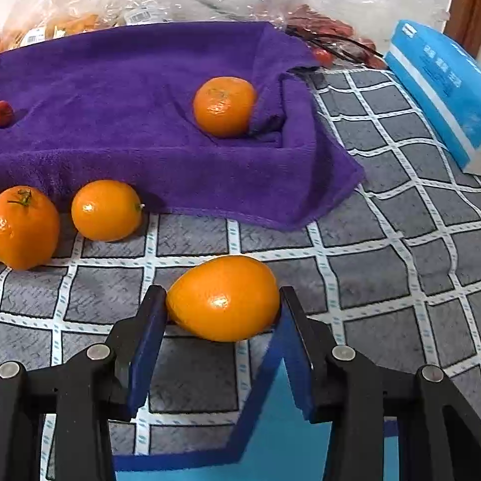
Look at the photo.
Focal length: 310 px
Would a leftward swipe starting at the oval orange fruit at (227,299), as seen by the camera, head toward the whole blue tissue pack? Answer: no
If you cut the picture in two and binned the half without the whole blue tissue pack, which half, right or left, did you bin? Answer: left
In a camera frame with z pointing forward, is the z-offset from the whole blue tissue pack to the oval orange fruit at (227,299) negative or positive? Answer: negative
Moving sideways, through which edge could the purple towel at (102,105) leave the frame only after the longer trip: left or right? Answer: right
